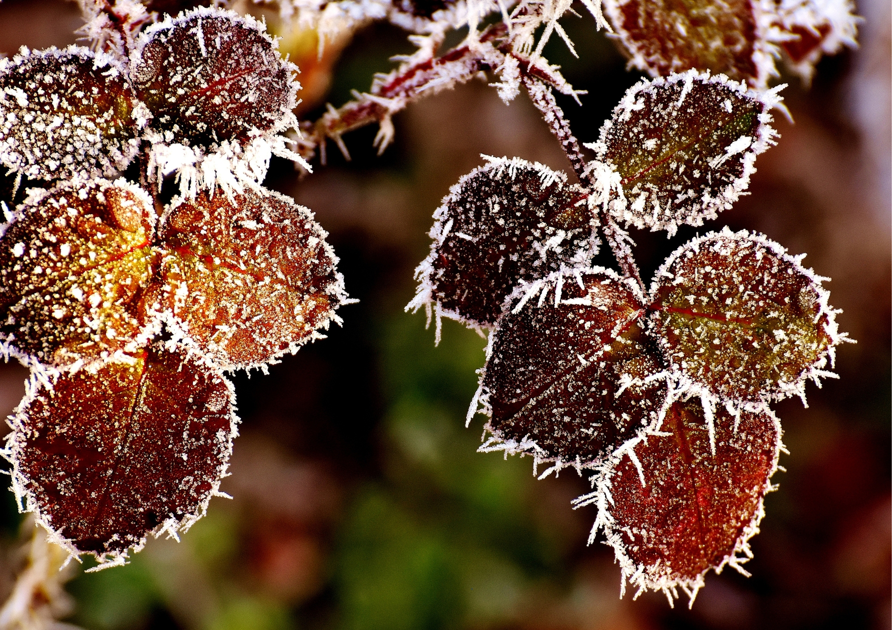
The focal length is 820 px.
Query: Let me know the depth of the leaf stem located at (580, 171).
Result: 7.3 centimetres
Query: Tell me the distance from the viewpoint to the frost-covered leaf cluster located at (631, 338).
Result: 7.3 centimetres
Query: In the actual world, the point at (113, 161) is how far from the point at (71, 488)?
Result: 2.9 centimetres
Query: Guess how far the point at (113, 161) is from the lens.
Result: 6.8 centimetres
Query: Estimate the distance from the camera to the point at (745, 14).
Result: 8.6 centimetres
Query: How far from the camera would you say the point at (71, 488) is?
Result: 7.1 centimetres
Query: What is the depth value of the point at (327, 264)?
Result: 7.3 centimetres
